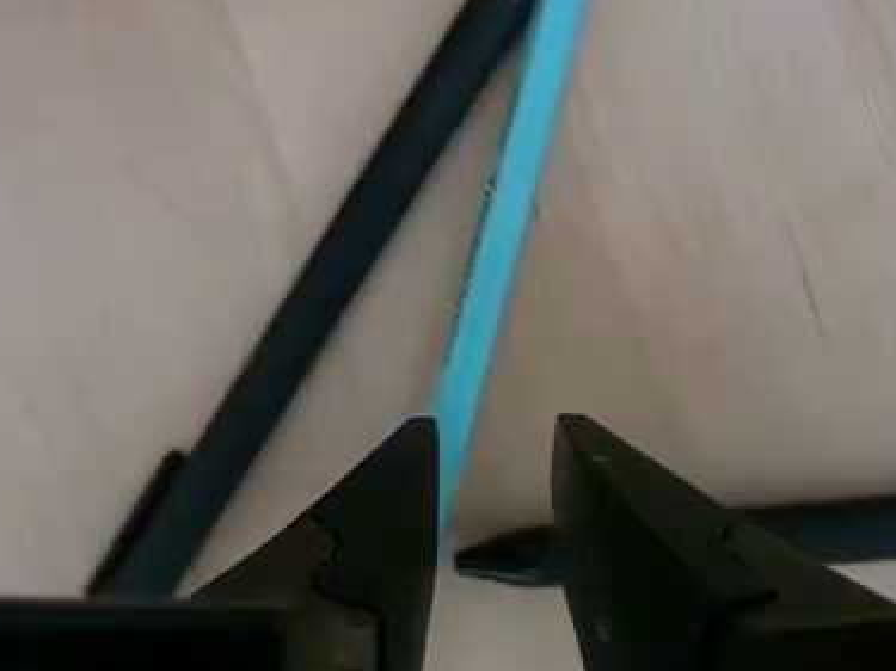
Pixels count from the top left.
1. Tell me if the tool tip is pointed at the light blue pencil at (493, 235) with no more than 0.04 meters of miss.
yes
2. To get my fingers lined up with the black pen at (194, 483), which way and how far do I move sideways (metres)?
Around 0.047 meters left.
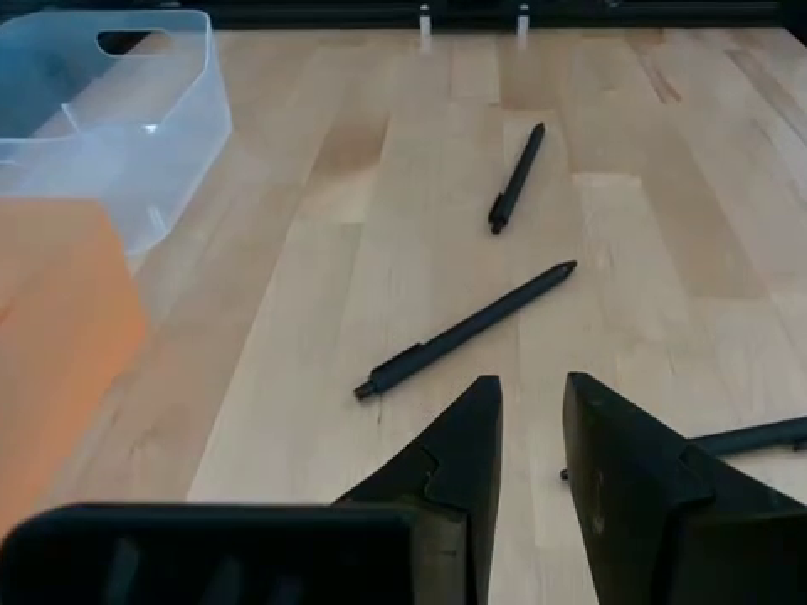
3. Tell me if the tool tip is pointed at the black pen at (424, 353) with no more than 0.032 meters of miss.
no
